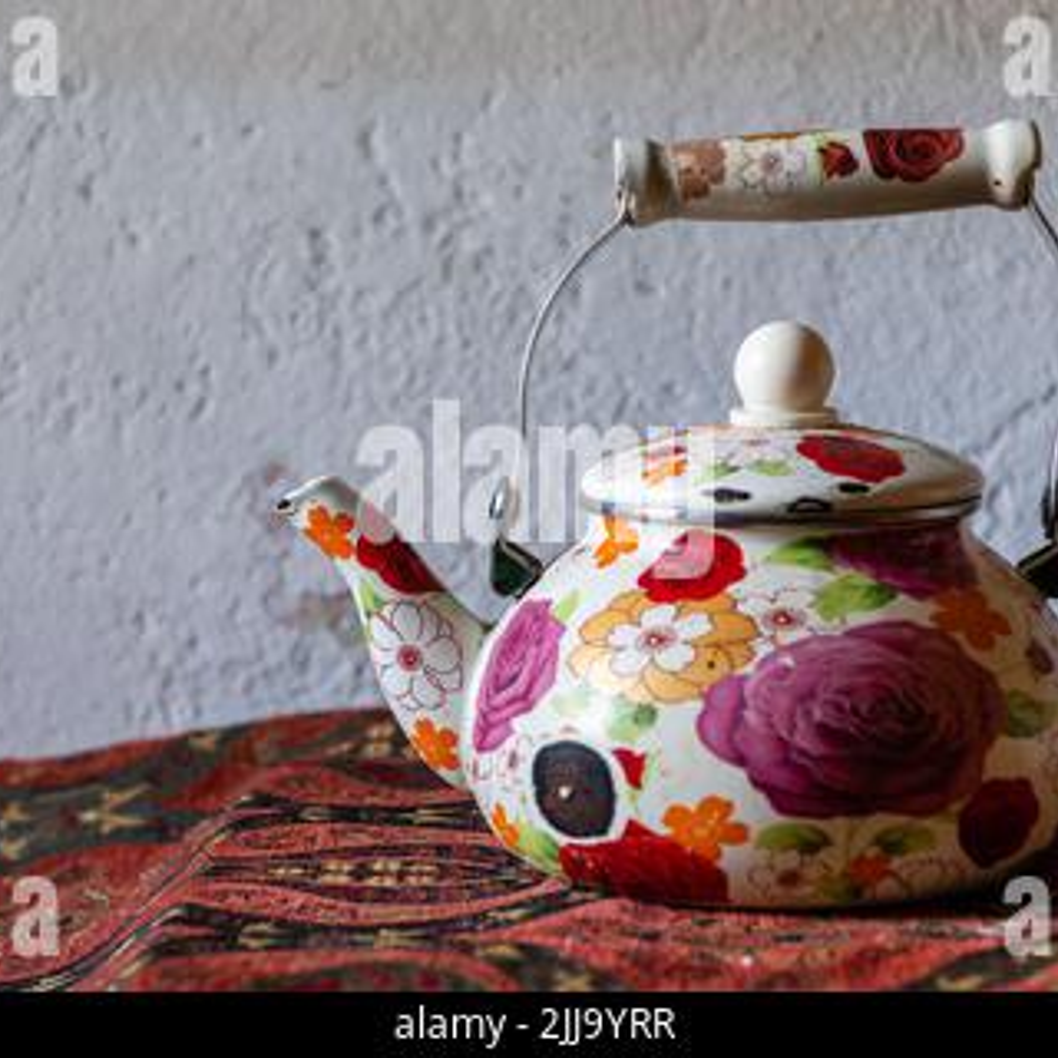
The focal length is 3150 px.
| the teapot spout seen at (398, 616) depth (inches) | 38.1 |
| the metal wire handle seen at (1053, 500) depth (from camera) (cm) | 96.4 |
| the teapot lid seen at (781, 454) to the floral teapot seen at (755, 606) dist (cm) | 4.7 |
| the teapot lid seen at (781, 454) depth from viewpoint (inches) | 35.4 |
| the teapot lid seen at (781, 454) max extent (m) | 0.113 |
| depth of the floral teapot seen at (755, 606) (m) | 0.882 |
